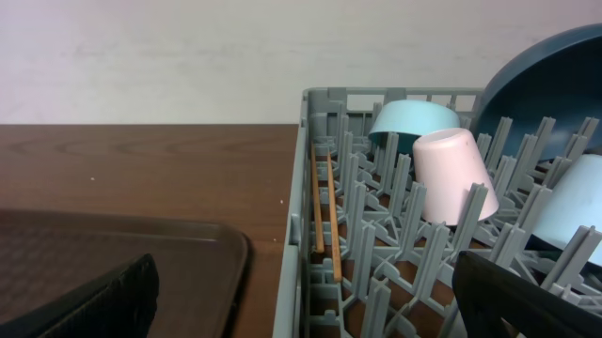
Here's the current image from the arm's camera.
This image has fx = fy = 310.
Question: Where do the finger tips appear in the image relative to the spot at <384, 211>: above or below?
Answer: below

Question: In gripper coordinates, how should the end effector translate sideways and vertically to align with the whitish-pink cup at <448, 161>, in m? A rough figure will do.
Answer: 0.14 metres to the right / 0.04 metres down

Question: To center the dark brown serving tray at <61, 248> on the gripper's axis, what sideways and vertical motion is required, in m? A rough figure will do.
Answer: 0.26 metres to the left / 0.15 metres down

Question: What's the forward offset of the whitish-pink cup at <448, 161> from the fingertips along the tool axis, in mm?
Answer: ~199 millimetres

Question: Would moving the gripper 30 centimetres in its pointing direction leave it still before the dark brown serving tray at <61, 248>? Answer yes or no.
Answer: no

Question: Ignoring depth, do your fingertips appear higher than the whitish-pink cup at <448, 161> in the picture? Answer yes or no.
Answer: no

